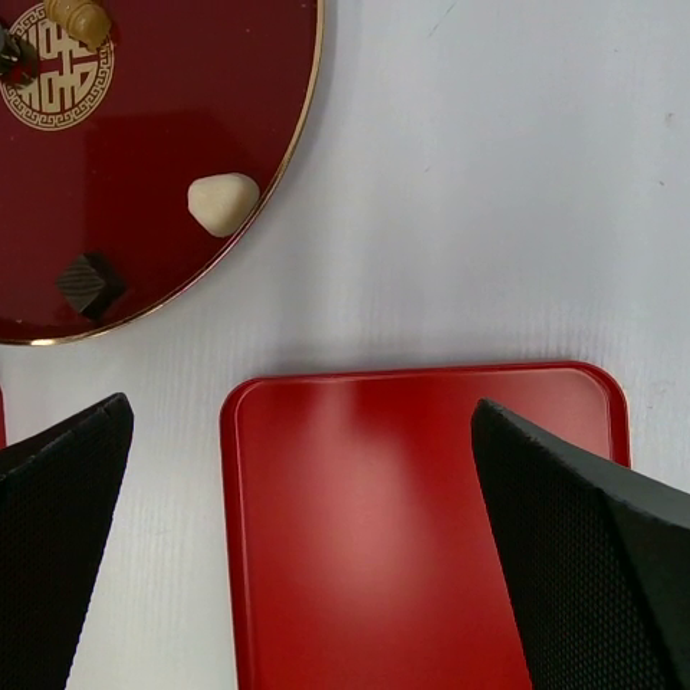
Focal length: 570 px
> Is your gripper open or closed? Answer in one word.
Open
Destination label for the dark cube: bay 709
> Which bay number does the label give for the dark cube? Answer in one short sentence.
The label says the dark cube goes to bay 709.
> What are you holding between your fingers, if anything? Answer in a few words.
Nothing, the gripper is empty.
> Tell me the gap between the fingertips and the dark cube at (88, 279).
About 18 cm.
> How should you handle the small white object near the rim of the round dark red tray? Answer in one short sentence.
Grip it gently around its sides and lift it straight up so it clears the raised rim.
